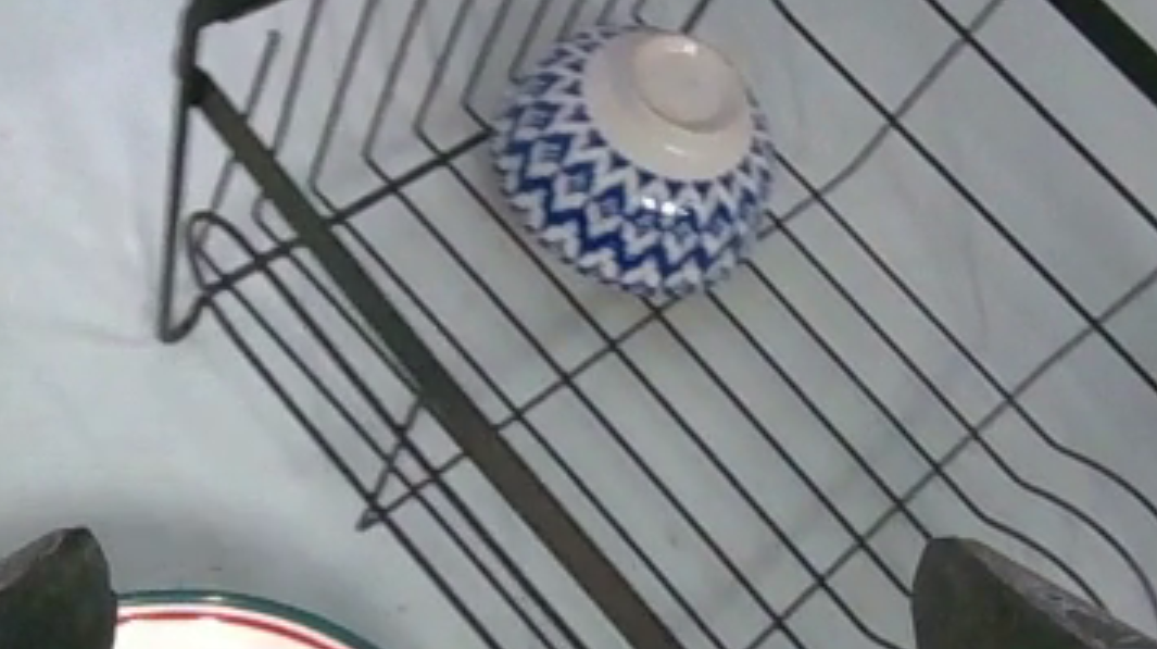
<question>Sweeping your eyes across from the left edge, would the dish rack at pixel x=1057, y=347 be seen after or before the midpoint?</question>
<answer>after</answer>
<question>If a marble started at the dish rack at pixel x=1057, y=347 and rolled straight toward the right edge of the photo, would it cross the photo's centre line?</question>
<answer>no</answer>
